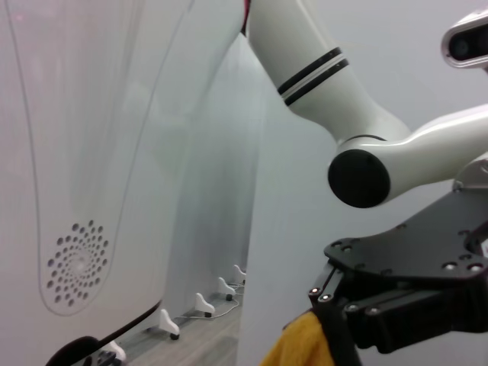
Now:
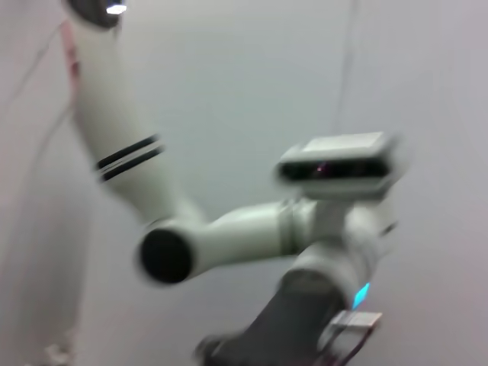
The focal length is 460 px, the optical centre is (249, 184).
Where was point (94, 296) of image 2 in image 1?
[253, 236]
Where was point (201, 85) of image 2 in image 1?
[365, 13]
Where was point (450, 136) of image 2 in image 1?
out of view
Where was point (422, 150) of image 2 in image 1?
out of view
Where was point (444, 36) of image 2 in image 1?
out of view
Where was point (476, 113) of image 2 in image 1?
out of view
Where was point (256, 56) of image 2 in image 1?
out of view
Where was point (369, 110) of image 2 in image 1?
out of view
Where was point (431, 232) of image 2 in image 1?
out of view
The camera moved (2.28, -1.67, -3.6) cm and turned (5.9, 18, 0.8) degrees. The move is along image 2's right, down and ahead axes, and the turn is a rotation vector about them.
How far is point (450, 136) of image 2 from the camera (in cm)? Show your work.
Same point in image 1: out of view, so can't triangulate
Depth ≈ 78.6 cm
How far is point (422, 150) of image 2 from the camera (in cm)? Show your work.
Same point in image 1: out of view, so can't triangulate
Depth ≈ 78.6 cm
